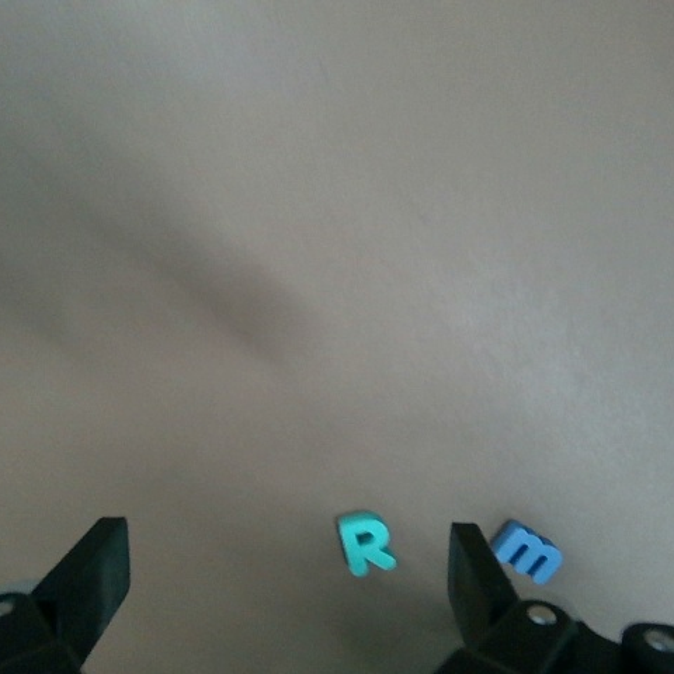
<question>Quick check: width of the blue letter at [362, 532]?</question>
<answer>About 2.6 cm, judging by the image.</answer>
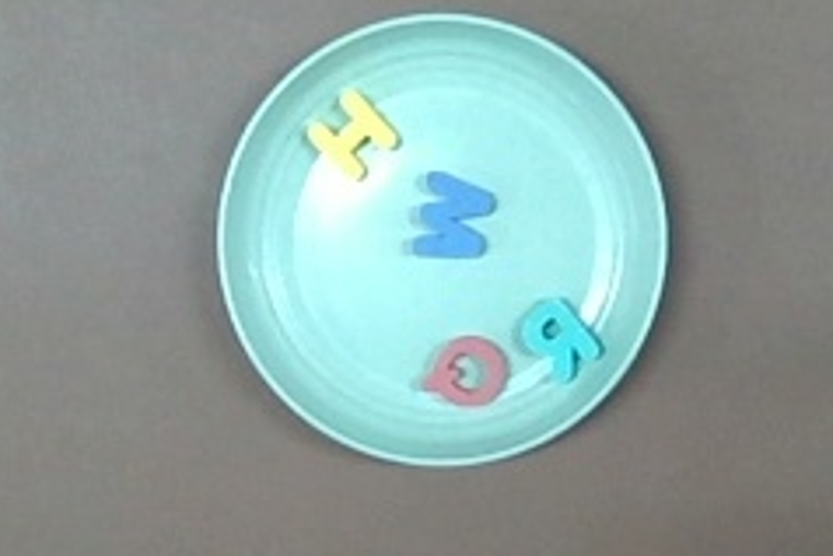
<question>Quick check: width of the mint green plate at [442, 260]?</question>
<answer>About 19.9 cm, judging by the image.</answer>
